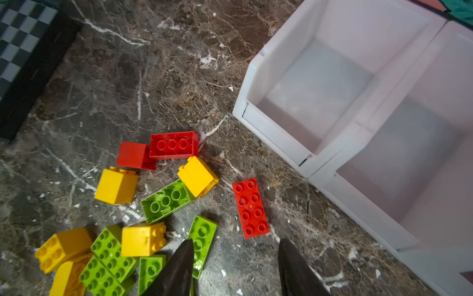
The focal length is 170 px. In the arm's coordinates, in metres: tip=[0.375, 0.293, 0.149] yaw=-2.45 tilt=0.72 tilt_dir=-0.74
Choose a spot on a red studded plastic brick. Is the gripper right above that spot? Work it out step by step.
Red studded plastic brick: at (255, 227)
Going straight down, the gripper lands at: (246, 220)
Gap right in the image ≈ 0.011 m
Gap up in the image ≈ -0.008 m
Image right, in the arm's axes = (cos(yaw), sin(yaw)) = (cos(-2.45), sin(-2.45)) = (-0.770, -0.638)
Image up, in the arm's axes = (-sin(yaw), cos(yaw)) = (0.638, -0.770)
Move = gap right × image right + gap up × image up = 0.011 × (-0.770, -0.638) + (-0.008) × (0.638, -0.770) = (-0.014, -0.001) m
Target = tip + move = (0.375, 0.293) + (-0.014, -0.001) = (0.361, 0.292) m
Length of the move = √((-0.014)² + (-0.001)²) = 0.014 m
Lined up (within 0.02 m)? 0.014 < 0.02, so yes
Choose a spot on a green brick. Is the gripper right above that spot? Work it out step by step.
Green brick: at (165, 201)
Going straight down, the gripper lands at: (246, 220)
Gap right in the image ≈ -0.110 m
Gap up in the image ≈ 0.018 m
Image right, in the arm's axes = (cos(yaw), sin(yaw)) = (cos(-2.45), sin(-2.45)) = (-0.770, -0.638)
Image up, in the arm's axes = (-sin(yaw), cos(yaw)) = (0.638, -0.770)
Move = gap right × image right + gap up × image up = -0.110 × (-0.770, -0.638) + 0.018 × (0.638, -0.770) = (0.096, 0.056) m
Target = tip + move = (0.375, 0.293) + (0.096, 0.056) = (0.471, 0.349) m
Length of the move = √(0.096² + 0.056²) = 0.111 m
Lined up (within 0.02 m)? 0.111 ≥ 0.02, so no
